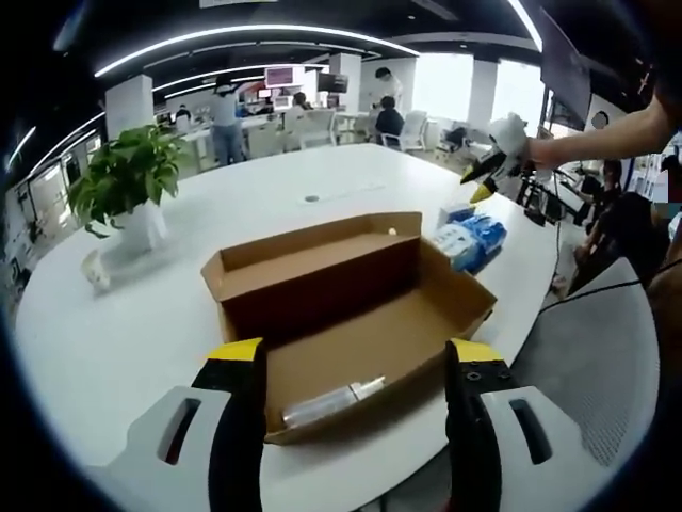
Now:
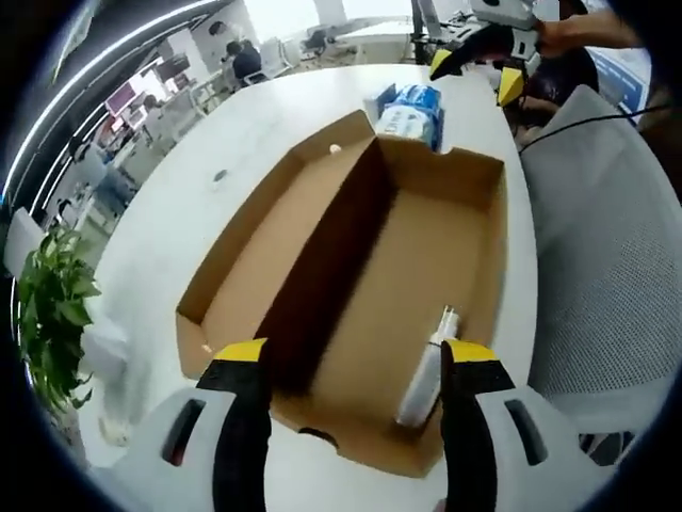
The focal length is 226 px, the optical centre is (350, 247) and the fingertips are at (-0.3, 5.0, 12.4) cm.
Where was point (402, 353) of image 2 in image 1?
[327, 380]
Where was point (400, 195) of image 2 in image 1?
[413, 291]
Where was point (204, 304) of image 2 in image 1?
[238, 262]
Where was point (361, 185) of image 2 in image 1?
[388, 265]
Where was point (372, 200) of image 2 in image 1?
[390, 280]
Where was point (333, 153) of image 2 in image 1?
[389, 234]
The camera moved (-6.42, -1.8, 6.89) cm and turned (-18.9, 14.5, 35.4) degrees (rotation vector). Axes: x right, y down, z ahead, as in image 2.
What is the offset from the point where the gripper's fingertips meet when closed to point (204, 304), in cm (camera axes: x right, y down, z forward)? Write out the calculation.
Same point in image 1: (238, 262)
Lens distortion: too large to triangulate
Depth by eye ~ 23.9 cm
Right of the camera ~ -18.8 cm
Down from the camera ~ 7.3 cm
Offset = (right, down, depth) - fingertips = (-18.8, 7.3, 23.9) - (-0.3, 5.0, 12.4) = (-18.5, 2.3, 11.5) cm
Between the fingers? no
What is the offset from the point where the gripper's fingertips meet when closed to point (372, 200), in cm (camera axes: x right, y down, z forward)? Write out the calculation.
Same point in image 1: (390, 280)
Lens distortion: small
With the camera's turn undone = (390, 280) rotated by (18.9, -14.5, -35.4) degrees = (325, 197)
Shift in x = 325 - 372 = -47 px
Pixels from centre = 325 - 350 = -25 px
Depth = (focal length * move right - pixels from centre * move ahead) / shift = (226 * (-6.42) - (-25) * 6.89) / (-47) = (-1450.92 - (-172.25)) / (-47) = -1278.67 / (-47) = 27.2 cm
Right of the camera ~ 2.7 cm
Down from the camera ~ -5.8 cm
Offset = (right, down, depth) - fingertips = (2.7, -5.8, 27.2) - (-0.3, 5.0, 12.4) = (3.0, -10.8, 14.8) cm
Between the fingers? no
